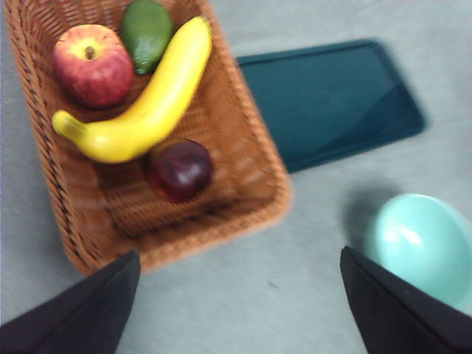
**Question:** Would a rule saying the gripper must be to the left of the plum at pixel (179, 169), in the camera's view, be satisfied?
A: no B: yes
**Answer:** A

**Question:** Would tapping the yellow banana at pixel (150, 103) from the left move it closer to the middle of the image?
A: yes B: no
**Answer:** A

